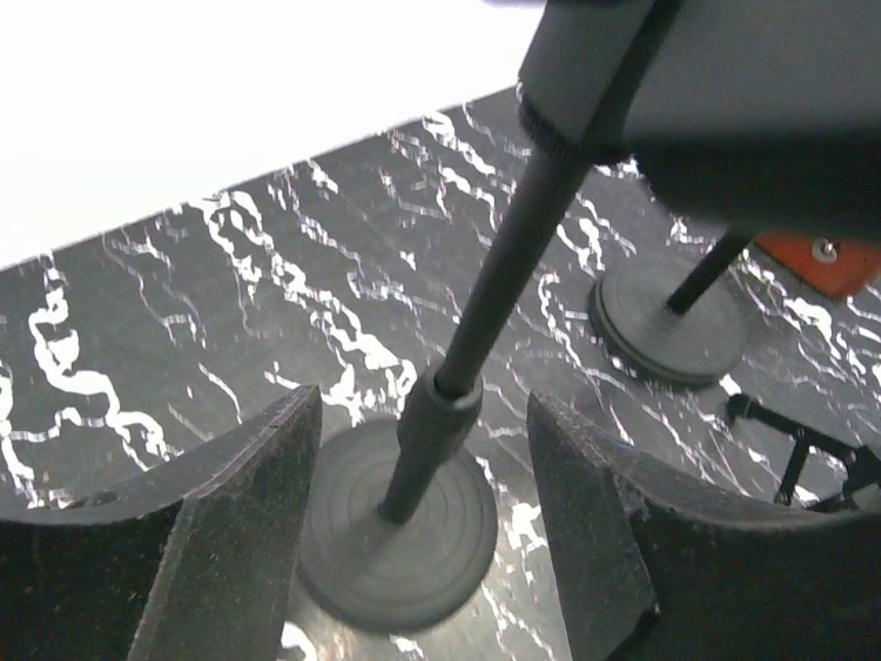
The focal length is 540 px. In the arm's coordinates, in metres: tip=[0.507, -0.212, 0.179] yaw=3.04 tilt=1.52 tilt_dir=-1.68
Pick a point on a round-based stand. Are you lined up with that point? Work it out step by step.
Round-based stand: pixel (693, 347)
Spot straight below the gripper: (373, 556)
Error right in the picture ≈ 0.211 m
Error up in the picture ≈ 0.142 m
Picture right, in the arm's axes = (cos(yaw), sin(yaw)) = (cos(3.04), sin(3.04)) = (-0.995, 0.101)
Picture up, in the arm's axes = (-sin(yaw), cos(yaw)) = (-0.101, -0.995)
Move = error right × picture right + error up × picture up = 0.211 × (-0.995, 0.101) + 0.142 × (-0.101, -0.995) = (-0.224, -0.120) m
Target = tip + move = (0.507, -0.212) + (-0.224, -0.120) = (0.283, -0.332) m
Length of the move = √((-0.224)² + (-0.120)²) = 0.254 m
Lined up (within 0.02 m)? 0.254 ≥ 0.02, so no
